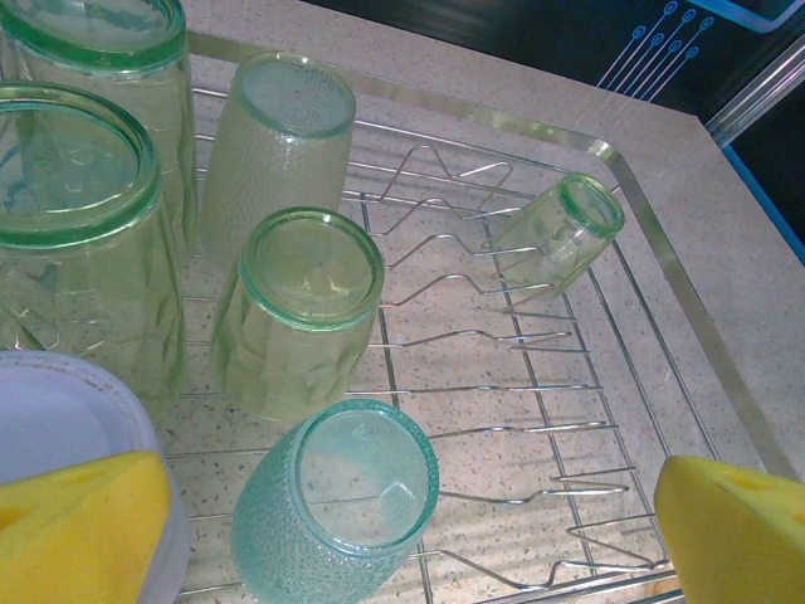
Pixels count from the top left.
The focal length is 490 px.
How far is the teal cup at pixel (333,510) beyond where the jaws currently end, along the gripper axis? Still 3.8 centimetres.
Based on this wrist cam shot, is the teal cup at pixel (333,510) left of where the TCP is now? Yes
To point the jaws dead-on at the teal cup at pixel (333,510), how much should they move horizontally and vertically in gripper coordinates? It's 2.3 centimetres left and 5.4 centimetres down in the gripper's frame.
